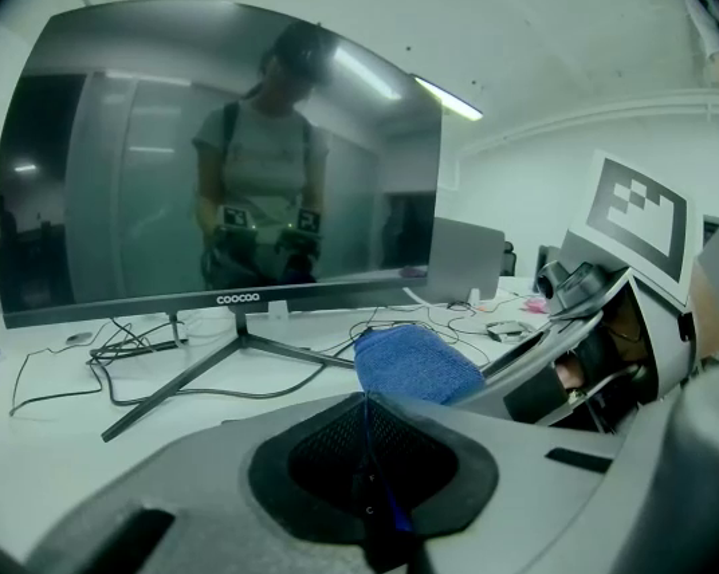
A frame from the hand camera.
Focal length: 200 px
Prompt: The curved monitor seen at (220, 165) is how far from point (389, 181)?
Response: 21.5 centimetres

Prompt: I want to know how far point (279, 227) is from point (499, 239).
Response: 67.2 centimetres

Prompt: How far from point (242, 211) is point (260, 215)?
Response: 2.0 centimetres

